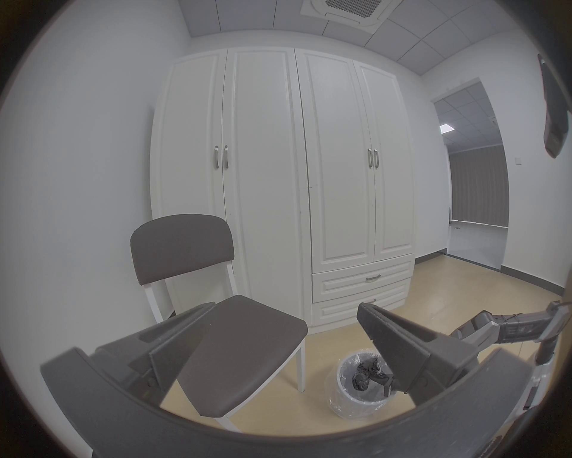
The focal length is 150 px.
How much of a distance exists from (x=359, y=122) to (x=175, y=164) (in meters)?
1.00

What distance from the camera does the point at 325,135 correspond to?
0.70 m

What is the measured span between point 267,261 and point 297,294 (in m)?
0.25

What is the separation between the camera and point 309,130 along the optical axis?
68.5cm

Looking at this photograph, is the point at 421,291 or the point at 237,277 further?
the point at 421,291

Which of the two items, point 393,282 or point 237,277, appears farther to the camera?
point 393,282

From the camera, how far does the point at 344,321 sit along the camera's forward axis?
2.920 ft

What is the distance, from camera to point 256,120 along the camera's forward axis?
64.1cm

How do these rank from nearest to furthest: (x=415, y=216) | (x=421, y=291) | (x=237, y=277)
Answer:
(x=237, y=277)
(x=415, y=216)
(x=421, y=291)

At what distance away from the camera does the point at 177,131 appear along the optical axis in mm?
586

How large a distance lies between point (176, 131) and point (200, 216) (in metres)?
0.49

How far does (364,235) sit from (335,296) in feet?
1.28

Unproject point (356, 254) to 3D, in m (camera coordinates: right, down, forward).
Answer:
(0.401, 0.140, 0.822)

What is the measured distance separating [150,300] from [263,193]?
60.8 cm

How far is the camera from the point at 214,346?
345 mm

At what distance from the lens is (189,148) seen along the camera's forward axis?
2.005 ft

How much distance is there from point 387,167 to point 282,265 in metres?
0.83

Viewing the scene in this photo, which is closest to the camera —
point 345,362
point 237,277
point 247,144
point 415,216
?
point 345,362

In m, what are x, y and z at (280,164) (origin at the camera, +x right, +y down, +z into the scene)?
(-0.026, -0.305, 0.691)

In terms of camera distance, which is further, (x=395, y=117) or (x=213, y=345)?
(x=395, y=117)

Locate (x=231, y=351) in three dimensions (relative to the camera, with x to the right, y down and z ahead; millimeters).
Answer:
(-146, 325, 330)

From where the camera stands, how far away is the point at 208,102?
58.5cm

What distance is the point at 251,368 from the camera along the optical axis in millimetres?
282
